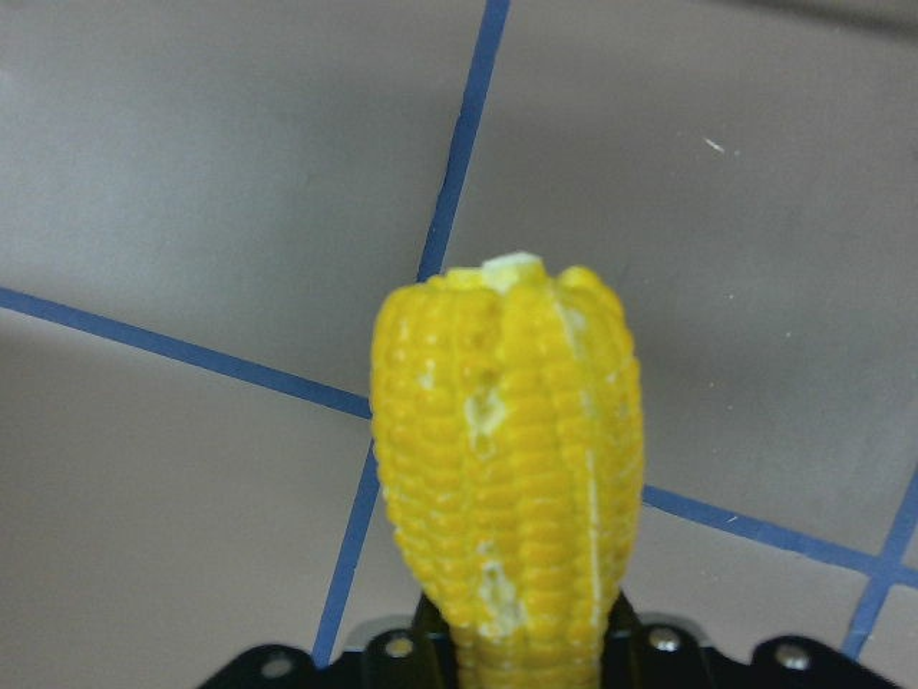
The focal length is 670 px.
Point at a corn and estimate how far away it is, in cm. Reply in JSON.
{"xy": [508, 422], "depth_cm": 11.3}
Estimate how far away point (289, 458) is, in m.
0.36
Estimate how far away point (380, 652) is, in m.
0.11
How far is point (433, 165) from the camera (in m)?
0.32
